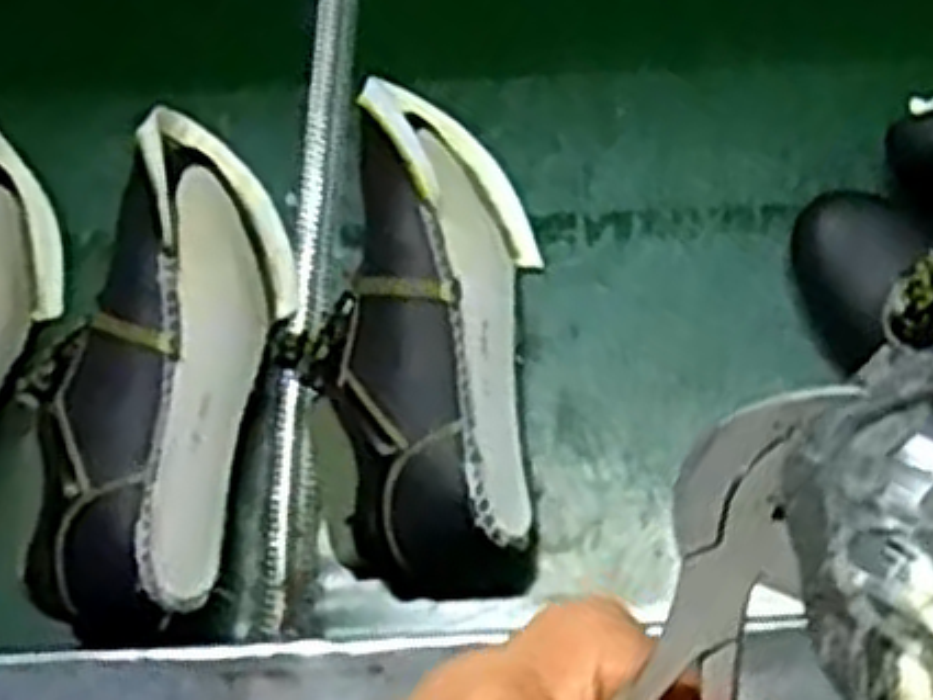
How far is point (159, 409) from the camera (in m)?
0.80
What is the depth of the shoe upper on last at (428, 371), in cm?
85.3
